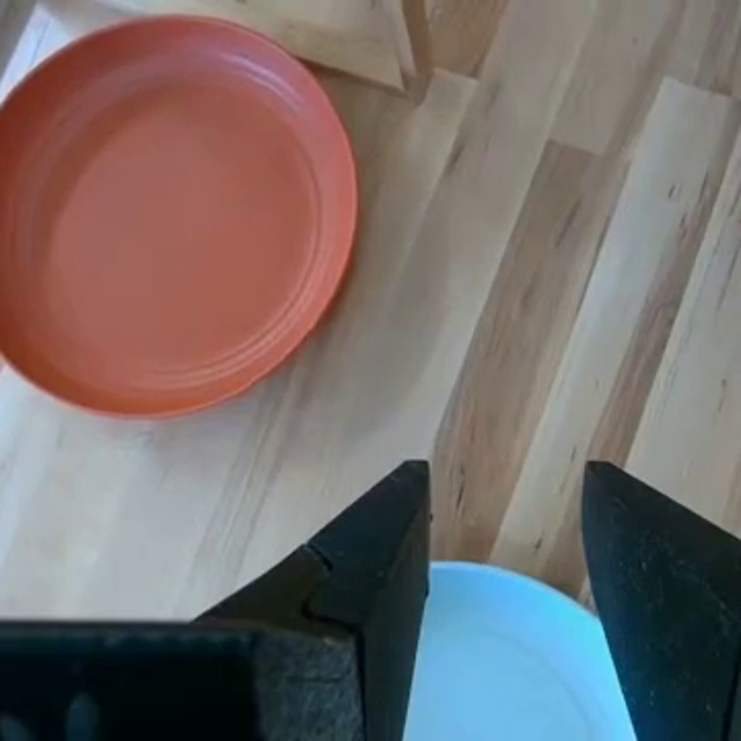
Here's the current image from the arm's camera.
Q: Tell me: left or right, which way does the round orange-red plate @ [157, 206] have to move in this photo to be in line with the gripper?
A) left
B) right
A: B) right
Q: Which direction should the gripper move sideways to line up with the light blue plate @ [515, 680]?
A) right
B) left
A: A) right
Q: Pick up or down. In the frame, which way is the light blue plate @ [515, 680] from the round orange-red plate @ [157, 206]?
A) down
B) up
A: A) down
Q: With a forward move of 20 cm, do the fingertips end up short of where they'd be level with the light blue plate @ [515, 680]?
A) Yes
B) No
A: B) No
